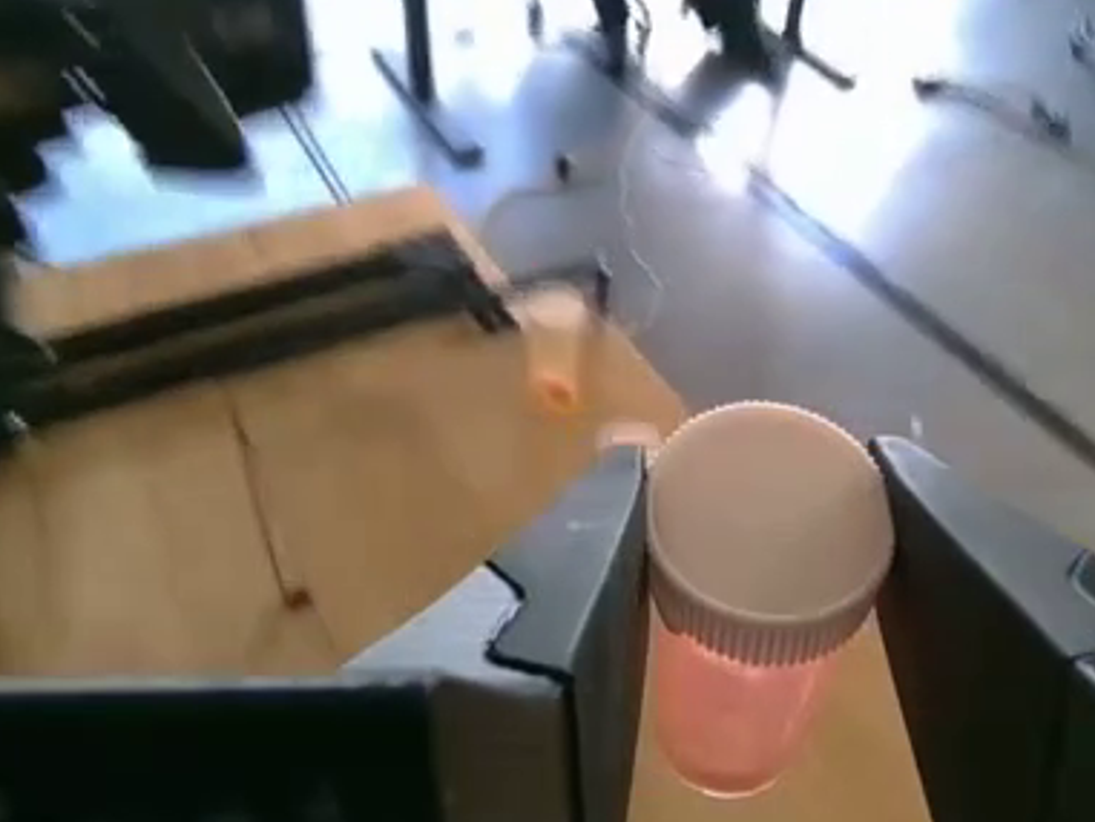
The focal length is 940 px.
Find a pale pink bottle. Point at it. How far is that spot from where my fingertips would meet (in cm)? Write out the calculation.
Where the fingertips would meet: at (768, 477), depth: about 10.9 cm
Pale pink bottle: at (768, 533), depth: about 9.1 cm
Forward = object depth - fingertip depth = 9.1 - 10.9 = -1.8 cm
Right of the fingertips: about -0.2 cm
Down from the fingertips: about 0.2 cm
Total distance = sqrt(forward^2 + right^2 + down^2) = sqrt((-1.8)^2 + (-0.2)^2 + 0.2^2) = 1.8 cm
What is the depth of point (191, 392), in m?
0.652
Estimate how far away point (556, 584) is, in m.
0.070
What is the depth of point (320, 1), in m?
3.233
